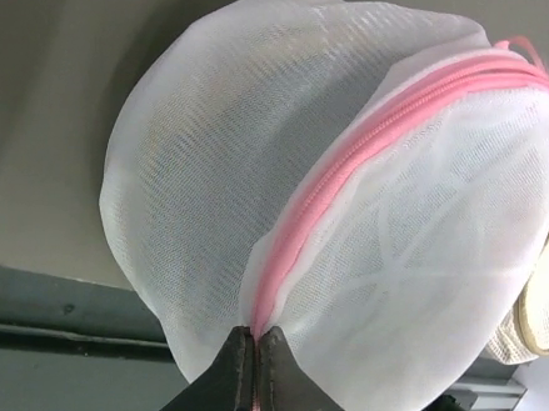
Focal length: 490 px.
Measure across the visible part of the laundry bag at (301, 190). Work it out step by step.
True span ≈ 17.8 cm
Endpoints: (112, 137), (535, 257)
Apparent span = √((535 - 112)² + (257 - 137)²) = 440 px
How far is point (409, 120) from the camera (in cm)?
13.9
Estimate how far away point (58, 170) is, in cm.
20.6
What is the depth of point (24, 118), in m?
0.19
